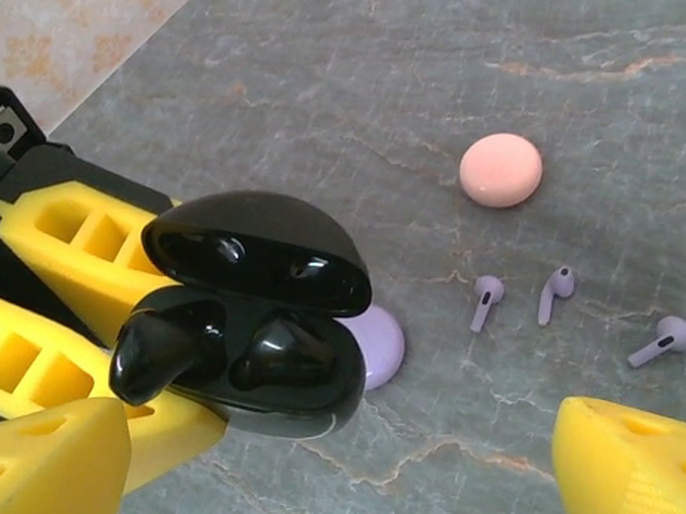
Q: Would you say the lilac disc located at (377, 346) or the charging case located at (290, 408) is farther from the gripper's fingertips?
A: the lilac disc
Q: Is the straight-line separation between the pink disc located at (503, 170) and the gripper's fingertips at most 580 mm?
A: yep
